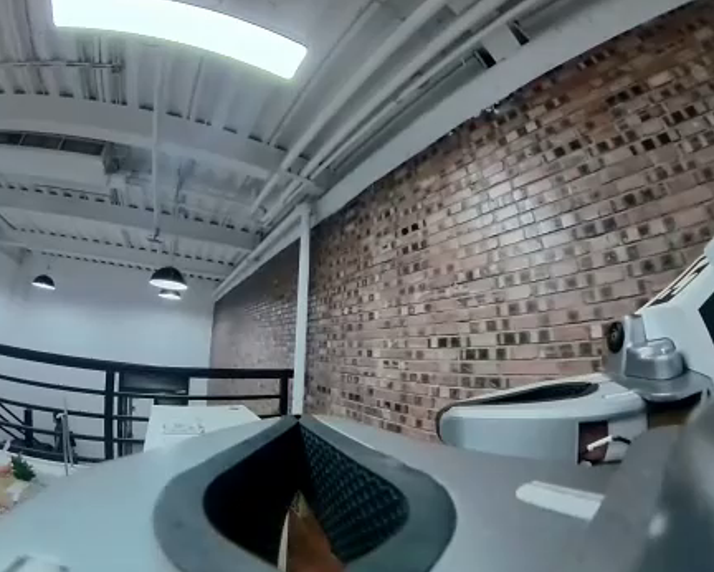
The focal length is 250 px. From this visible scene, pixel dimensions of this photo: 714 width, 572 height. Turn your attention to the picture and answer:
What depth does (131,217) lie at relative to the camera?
8.303ft

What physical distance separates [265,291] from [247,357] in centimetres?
112.6

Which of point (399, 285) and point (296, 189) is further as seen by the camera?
point (296, 189)

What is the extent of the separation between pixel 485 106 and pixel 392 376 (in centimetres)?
159.5

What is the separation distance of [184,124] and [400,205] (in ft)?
6.080

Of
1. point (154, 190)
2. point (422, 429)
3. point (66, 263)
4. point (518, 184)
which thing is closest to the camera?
point (518, 184)

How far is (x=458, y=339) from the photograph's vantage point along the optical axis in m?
1.192

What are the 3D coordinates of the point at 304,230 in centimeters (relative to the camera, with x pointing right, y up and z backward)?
(-46.4, 51.4, -223.4)

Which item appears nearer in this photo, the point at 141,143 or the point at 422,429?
the point at 422,429

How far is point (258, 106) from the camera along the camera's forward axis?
166.9 cm

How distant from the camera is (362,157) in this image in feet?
7.057

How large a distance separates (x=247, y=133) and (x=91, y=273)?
19.895 ft

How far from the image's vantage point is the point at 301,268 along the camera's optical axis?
85.05 inches

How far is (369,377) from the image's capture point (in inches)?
61.96

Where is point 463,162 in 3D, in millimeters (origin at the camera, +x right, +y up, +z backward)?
(596, 659, -1296)

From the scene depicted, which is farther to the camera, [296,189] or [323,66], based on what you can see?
[296,189]

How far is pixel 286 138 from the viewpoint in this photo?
2.049 m

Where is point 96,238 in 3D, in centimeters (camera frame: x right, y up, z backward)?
(-500.3, 102.5, -322.7)

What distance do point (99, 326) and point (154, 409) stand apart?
586.0 centimetres

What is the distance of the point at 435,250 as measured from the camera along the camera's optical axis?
1.374 meters

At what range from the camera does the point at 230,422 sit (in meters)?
1.060

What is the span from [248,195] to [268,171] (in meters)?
0.762

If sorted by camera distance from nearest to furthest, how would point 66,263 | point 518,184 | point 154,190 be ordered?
point 518,184 → point 154,190 → point 66,263
